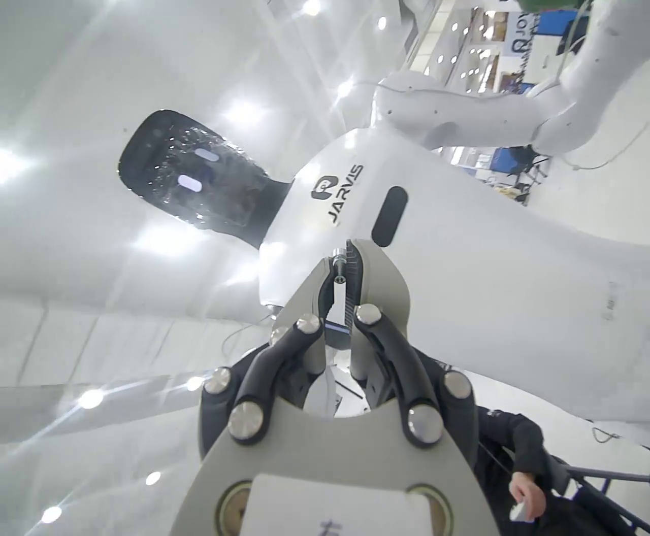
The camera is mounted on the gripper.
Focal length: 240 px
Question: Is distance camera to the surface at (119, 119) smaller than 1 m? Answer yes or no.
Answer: No

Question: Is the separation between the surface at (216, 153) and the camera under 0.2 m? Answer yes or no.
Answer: No

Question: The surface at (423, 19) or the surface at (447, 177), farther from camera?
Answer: Given the surface at (423, 19) and the surface at (447, 177), the farther one from the lens is the surface at (423, 19).

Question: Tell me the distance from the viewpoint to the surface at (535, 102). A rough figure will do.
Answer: From the lens, the surface at (535, 102) is about 0.4 m away.

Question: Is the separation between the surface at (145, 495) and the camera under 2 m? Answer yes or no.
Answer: No

